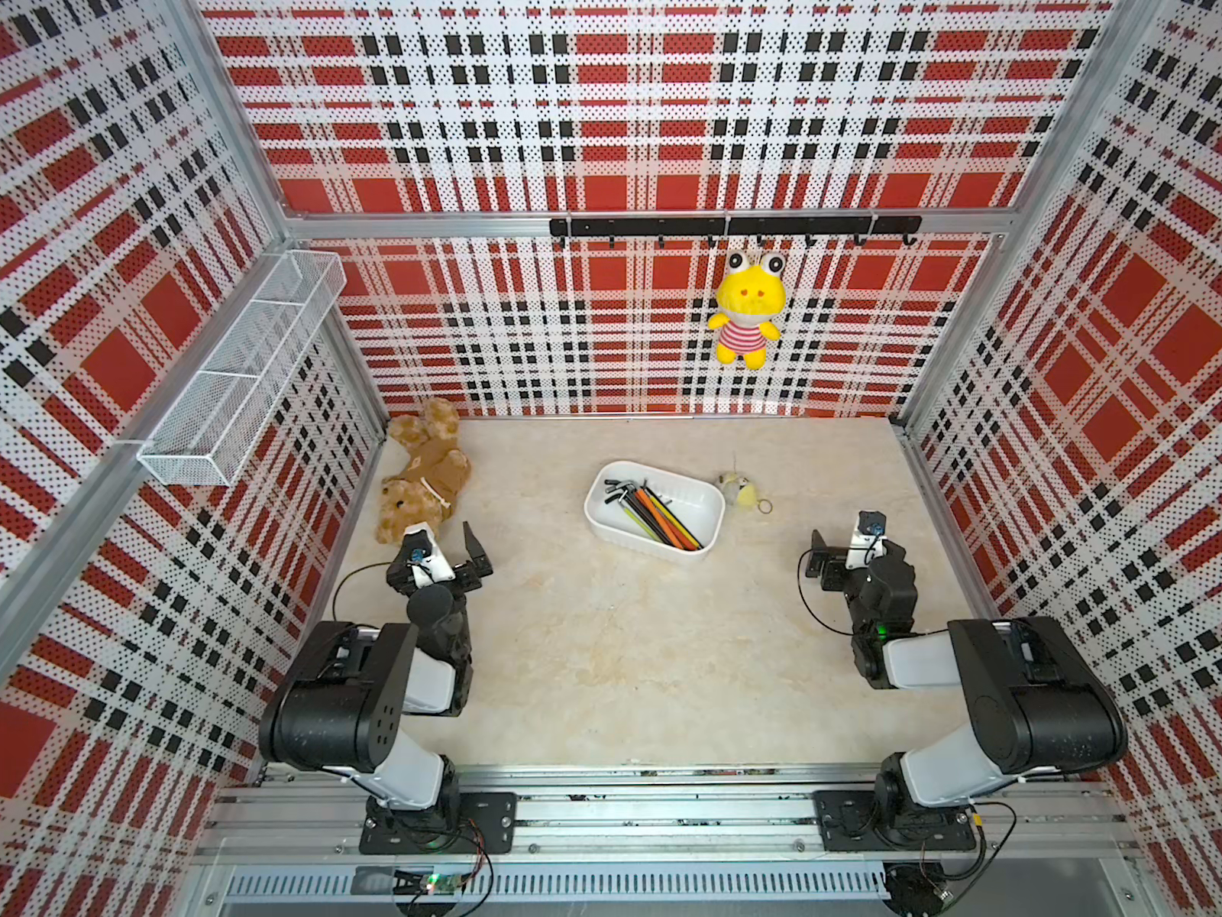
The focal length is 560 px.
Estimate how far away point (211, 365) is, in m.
0.724
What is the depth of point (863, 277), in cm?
102.8
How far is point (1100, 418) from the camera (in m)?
0.786
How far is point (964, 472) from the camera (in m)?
1.095
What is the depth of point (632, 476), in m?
1.106
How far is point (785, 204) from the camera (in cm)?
91.5
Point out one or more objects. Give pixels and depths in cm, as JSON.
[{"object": "yellow frog plush toy", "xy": [750, 293], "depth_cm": 93.0}, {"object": "white wire mesh basket", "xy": [204, 440], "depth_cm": 69.5}, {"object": "black hook rail", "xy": [710, 227], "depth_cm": 90.0}]
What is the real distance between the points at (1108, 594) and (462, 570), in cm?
90.3
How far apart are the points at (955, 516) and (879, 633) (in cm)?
52.6
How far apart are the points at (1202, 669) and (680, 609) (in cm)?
65.4
